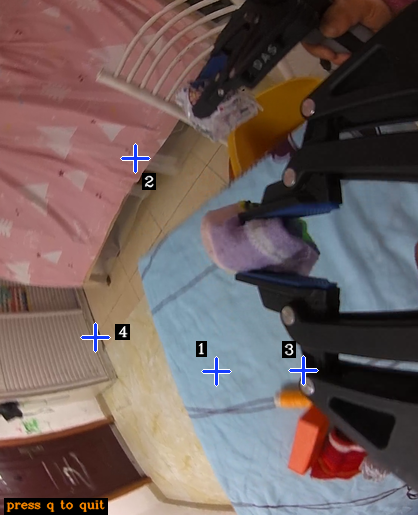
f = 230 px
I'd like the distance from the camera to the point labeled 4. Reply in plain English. I'd estimate 1956 mm.
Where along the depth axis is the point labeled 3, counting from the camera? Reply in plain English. Close to 194 mm.
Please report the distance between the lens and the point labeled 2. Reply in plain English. Depth: 1153 mm.
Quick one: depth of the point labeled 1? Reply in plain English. It's 257 mm away.
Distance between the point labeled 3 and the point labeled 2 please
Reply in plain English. They're about 1263 mm apart.
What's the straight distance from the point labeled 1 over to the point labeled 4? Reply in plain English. About 2118 mm apart.
